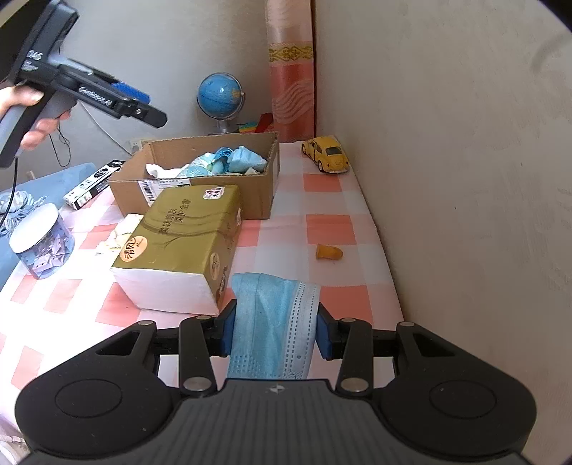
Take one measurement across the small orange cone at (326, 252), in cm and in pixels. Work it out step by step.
True size ~ 2.9 cm
Endpoints: (316, 251), (343, 254)
Apparent size = sqrt((343 - 316)**2 + (254 - 251)**2) = 27 px
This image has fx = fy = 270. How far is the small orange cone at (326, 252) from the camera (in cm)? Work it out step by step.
Distance from the camera = focal length * true size / apparent size = 270 * 2.9 / 27 = 29.0 cm
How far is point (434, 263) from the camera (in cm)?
18.0
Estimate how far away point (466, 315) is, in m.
0.134
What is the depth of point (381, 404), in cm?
4.9
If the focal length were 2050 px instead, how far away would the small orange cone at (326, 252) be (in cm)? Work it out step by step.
Distance from the camera = focal length * true size / apparent size = 2050 * 2.9 / 27 = 220.2 cm
